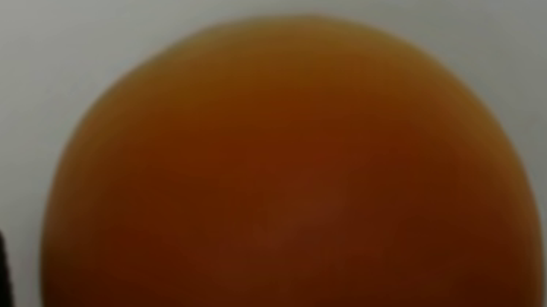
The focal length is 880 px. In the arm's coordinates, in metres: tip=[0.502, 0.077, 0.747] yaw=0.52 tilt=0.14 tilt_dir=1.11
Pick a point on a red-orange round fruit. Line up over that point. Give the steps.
Red-orange round fruit: pixel (291, 198)
Where the gripper would land: (346, 270)
Error right in the image ≈ -0.008 m
Error up in the image ≈ 0.015 m
Image right, in the arm's axes = (cos(yaw), sin(yaw)) = (cos(0.52), sin(0.52)) = (0.868, 0.497)
Image up, in the arm's axes = (-sin(yaw), cos(yaw)) = (-0.497, 0.868)
Move = error right * image right + error up * image up = -0.008 * (0.868, 0.497) + 0.015 * (-0.497, 0.868) = (-0.014, 0.009) m
Target = tip + move = (0.502, 0.077) + (-0.014, 0.009) = (0.488, 0.086) m
Length of the move = sqrt((-0.014)^2 + 0.009^2) = 0.017 m
Lined up before moving (within 0.02 m)? 0.017 < 0.02, so yes
